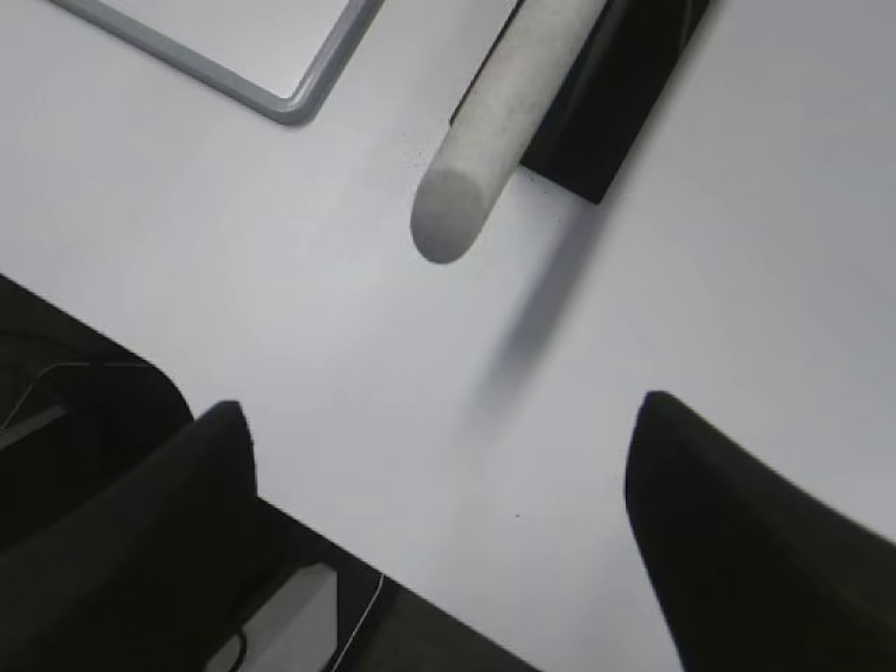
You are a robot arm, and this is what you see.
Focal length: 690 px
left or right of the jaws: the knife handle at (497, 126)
Right.
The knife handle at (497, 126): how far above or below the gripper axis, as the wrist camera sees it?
Up: 4.6 cm.
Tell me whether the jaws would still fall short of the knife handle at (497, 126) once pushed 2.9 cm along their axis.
Yep.
